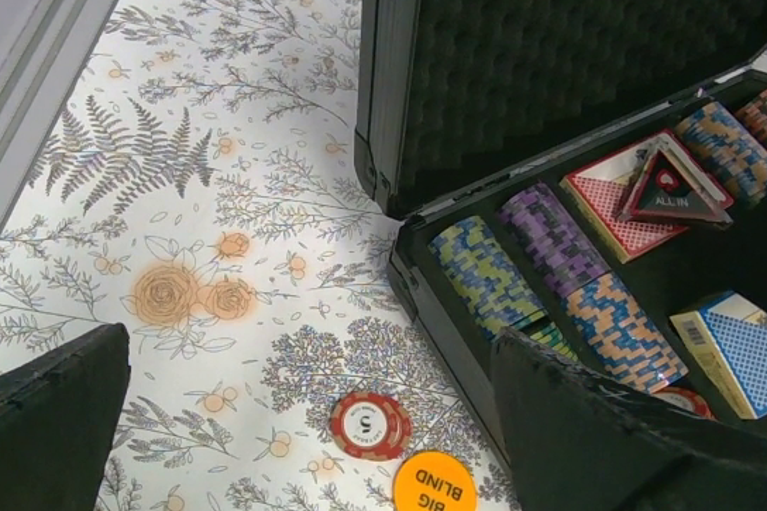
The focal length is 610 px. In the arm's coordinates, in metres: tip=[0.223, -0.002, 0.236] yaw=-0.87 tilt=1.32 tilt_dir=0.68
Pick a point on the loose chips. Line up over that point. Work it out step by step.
Loose chips: pixel (370, 425)
Going straight down, the gripper lands at: (278, 463)
Offset right in the picture ≈ 0.054 m
Offset up in the picture ≈ 0.021 m
Picture right, in the arm's axes = (cos(yaw), sin(yaw)) = (cos(-0.87), sin(-0.87)) = (0.645, -0.764)
Picture up, in the arm's axes = (-sin(yaw), cos(yaw)) = (0.764, 0.645)
Move = offset right × picture right + offset up × picture up = 0.054 × (0.645, -0.764) + 0.021 × (0.764, 0.645) = (0.051, -0.028) m
Goal = tip + move = (0.223, -0.002) + (0.051, -0.028) = (0.274, -0.030) m
Length of the move = √(0.051² + (-0.028)²) = 0.058 m
Lined up already (within 0.02 m)? 0.058 ≥ 0.02, so no
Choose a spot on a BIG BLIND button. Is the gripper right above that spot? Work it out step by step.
BIG BLIND button: pixel (434, 494)
Going straight down, the gripper lands at: (278, 463)
Offset right in the picture ≈ 0.092 m
Offset up in the picture ≈ -0.017 m
Picture right, in the arm's axes = (cos(yaw), sin(yaw)) = (cos(-0.87), sin(-0.87)) = (0.645, -0.764)
Picture up, in the arm's axes = (-sin(yaw), cos(yaw)) = (0.764, 0.645)
Move = offset right × picture right + offset up × picture up = 0.092 × (0.645, -0.764) + (-0.017) × (0.764, 0.645) = (0.046, -0.081) m
Goal = tip + move = (0.223, -0.002) + (0.046, -0.081) = (0.269, -0.083) m
Length of the move = √(0.046² + (-0.081)²) = 0.093 m
Lined up (within 0.02 m)? 0.093 ≥ 0.02, so no
